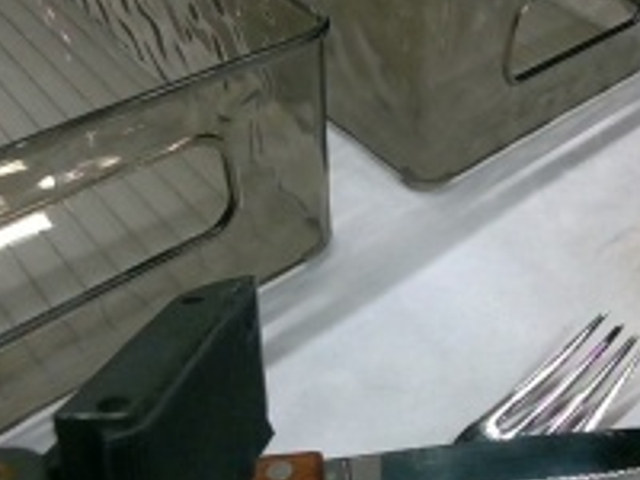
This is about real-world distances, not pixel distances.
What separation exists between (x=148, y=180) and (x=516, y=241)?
11.9 cm

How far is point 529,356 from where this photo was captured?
193mm

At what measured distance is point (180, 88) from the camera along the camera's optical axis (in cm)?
15.6

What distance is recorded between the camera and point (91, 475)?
2.69 inches

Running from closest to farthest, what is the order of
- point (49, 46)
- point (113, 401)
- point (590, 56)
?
point (113, 401) → point (590, 56) → point (49, 46)

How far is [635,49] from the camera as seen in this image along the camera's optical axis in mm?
276

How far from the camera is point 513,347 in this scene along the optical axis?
19.5 centimetres

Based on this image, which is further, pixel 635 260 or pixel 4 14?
pixel 4 14

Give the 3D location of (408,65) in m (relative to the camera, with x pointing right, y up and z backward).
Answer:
(0.027, 0.053, -0.214)

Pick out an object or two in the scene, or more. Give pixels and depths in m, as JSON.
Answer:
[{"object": "knife blade", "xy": [523, 465], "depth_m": 0.161}]

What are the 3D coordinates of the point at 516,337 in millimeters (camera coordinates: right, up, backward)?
(58, -29, -198)

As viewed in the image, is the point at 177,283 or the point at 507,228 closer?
the point at 177,283

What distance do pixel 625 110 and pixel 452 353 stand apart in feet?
0.482

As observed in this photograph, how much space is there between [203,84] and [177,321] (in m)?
0.085

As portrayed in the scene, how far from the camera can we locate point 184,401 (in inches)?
2.94

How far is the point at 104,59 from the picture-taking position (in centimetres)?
30.6

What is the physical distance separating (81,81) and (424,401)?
0.631 ft

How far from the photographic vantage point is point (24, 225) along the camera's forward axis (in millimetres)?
154
